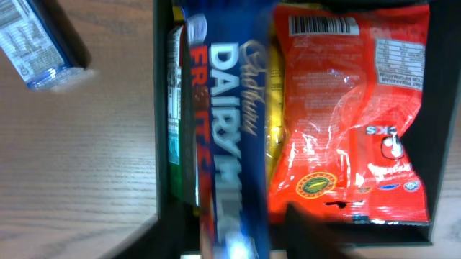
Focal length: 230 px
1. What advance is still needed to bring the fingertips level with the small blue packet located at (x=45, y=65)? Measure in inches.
approximately 4.3in
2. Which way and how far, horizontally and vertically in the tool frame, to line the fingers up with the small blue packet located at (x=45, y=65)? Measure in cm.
left by 14.1cm, up by 3.9cm
